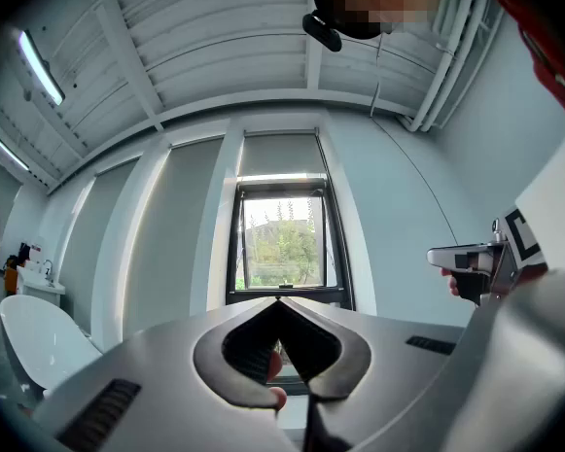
| viewer distance to the surface at [236, 127] | 110.2 centimeters |
| camera depth of the surface at [225, 125] | 125.4 centimeters |
| the surface at [259, 173] z-depth | 113.2 centimeters |
